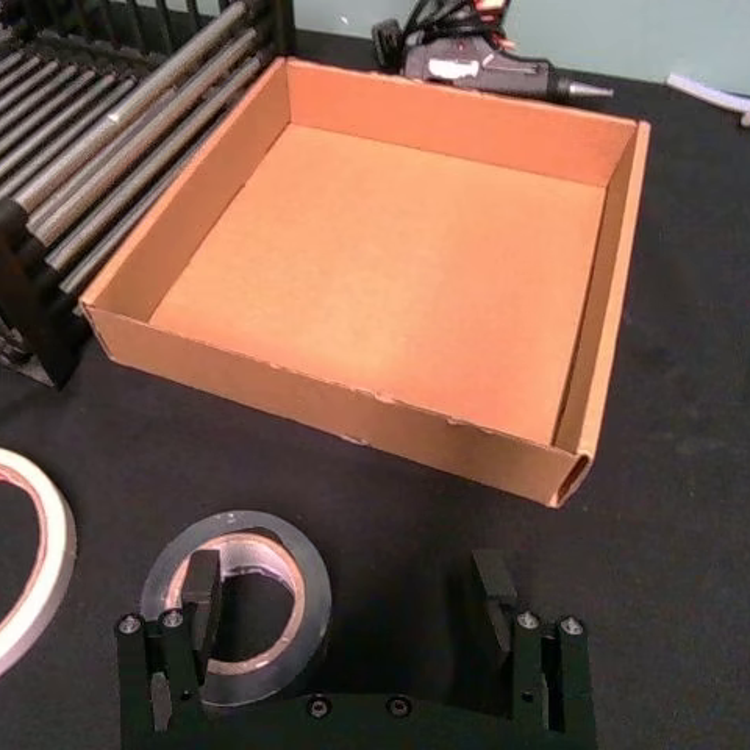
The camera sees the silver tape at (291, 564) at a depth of 20.6cm.
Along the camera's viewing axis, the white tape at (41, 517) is 22.3cm out.
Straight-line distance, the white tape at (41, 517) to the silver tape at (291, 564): 9.4cm.
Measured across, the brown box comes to 20.2cm.
